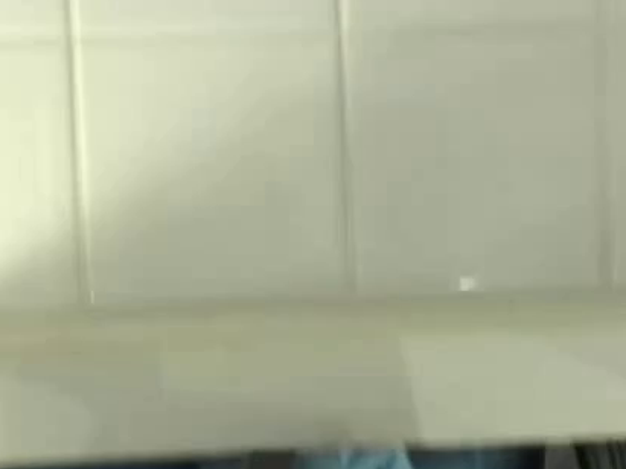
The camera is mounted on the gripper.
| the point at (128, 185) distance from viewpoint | 460 mm |
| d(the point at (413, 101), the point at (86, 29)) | 134 mm |
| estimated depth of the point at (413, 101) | 467 mm |
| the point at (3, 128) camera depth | 459 mm |
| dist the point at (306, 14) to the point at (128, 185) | 100 mm |
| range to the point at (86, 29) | 461 mm |
